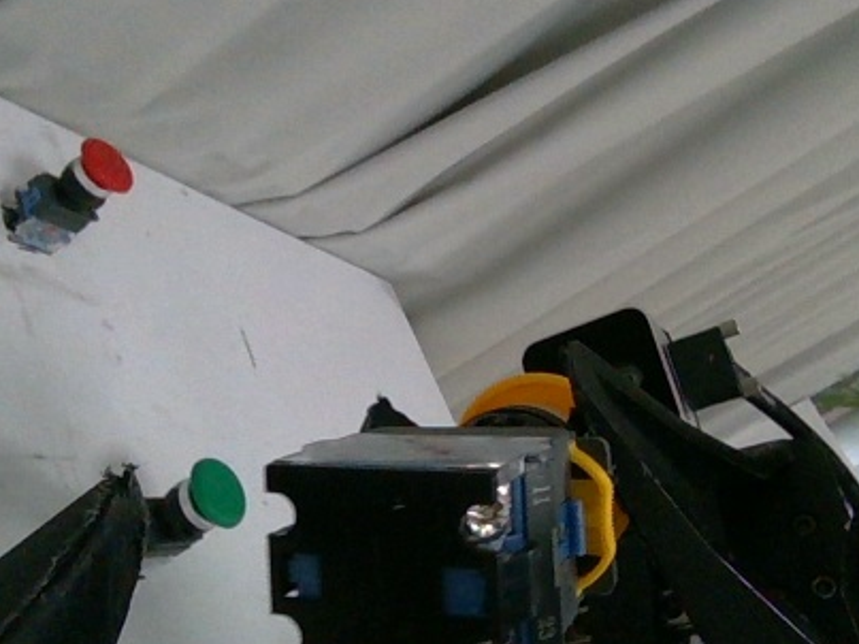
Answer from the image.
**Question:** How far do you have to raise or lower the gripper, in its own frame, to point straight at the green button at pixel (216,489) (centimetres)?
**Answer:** down by 22.6

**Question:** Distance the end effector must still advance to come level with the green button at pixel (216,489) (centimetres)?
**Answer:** 24.8

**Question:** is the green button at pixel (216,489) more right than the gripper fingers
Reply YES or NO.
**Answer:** NO

